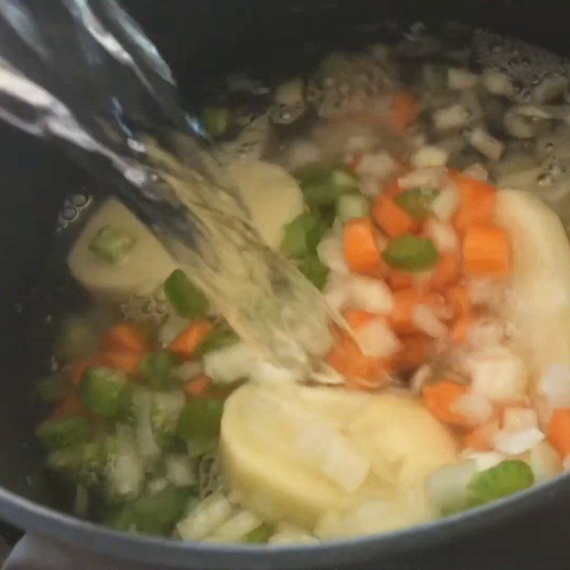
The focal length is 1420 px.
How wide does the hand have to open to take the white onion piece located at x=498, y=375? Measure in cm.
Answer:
1.6
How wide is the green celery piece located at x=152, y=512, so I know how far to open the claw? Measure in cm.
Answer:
1.3
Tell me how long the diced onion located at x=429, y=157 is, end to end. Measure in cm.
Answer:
1.4
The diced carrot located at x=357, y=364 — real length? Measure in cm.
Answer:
2.0
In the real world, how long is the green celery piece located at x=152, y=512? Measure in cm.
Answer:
2.6
